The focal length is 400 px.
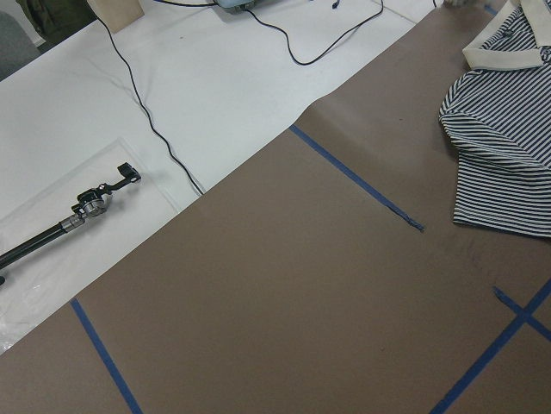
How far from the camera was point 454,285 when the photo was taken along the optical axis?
0.479m

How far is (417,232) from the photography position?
20.34 inches

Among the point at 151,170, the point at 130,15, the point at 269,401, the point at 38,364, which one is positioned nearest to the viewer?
the point at 269,401

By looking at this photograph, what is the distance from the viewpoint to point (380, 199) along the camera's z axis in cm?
54.6

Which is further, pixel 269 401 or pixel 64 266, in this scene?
pixel 64 266

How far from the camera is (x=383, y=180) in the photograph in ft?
1.833

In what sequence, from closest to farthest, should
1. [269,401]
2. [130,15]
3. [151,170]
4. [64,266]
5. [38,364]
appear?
[269,401] → [38,364] → [64,266] → [151,170] → [130,15]

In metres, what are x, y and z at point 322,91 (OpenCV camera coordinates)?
(0.092, -0.232, 0.792)

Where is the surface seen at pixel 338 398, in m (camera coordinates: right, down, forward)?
(0.069, 0.208, 0.443)

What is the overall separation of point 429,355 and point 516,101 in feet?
1.294

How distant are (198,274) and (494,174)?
42.0 cm

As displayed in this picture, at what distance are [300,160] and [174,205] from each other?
0.845ft

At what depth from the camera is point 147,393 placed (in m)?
0.476

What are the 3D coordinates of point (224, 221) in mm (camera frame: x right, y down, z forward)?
(-73, 17, 568)

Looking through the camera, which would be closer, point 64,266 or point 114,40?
point 64,266

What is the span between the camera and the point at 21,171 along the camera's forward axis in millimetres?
806

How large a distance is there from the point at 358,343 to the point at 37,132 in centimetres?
78.6

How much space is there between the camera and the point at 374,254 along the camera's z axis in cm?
51.2

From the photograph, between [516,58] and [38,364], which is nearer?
[38,364]

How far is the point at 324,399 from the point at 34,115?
2.749 ft

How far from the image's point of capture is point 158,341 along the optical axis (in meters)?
0.503

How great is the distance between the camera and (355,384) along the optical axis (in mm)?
447

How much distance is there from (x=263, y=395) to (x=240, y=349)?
5.8cm
